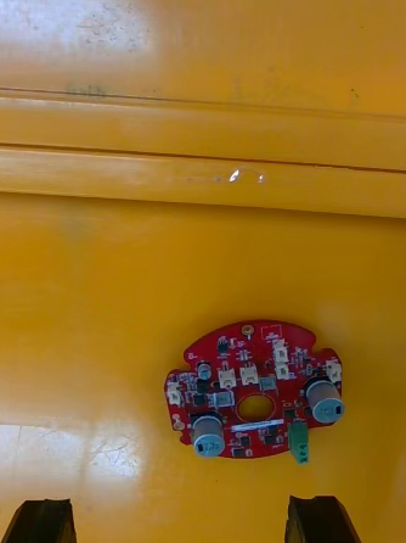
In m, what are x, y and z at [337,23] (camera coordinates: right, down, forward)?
(0.058, -0.107, 0.211)

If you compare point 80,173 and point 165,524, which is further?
point 165,524

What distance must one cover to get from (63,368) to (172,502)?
4.22 inches

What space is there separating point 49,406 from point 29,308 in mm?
58

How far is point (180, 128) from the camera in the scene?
0.518ft

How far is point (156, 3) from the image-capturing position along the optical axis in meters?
0.205

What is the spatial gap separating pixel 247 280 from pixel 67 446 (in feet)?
0.459

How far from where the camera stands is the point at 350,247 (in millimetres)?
239

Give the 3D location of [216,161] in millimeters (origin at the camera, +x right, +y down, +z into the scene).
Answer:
(5, -37, 161)

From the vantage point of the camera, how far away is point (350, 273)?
0.799ft

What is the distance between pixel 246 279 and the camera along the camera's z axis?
0.242 m

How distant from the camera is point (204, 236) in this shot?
23.4cm

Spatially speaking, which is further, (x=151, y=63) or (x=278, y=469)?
(x=278, y=469)

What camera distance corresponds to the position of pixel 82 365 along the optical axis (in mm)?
252

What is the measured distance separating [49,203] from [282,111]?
117 mm

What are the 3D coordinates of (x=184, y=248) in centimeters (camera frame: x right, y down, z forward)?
(-0.9, -1.1, 23.6)

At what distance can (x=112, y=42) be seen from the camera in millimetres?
209

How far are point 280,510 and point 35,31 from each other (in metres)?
0.288

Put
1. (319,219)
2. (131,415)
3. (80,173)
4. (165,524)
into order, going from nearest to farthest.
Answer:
1. (80,173)
2. (319,219)
3. (131,415)
4. (165,524)

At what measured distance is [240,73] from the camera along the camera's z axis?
21.5cm

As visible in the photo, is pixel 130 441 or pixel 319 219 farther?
pixel 130 441

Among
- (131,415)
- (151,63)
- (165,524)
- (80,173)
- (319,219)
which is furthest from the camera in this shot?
(165,524)

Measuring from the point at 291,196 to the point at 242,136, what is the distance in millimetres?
26
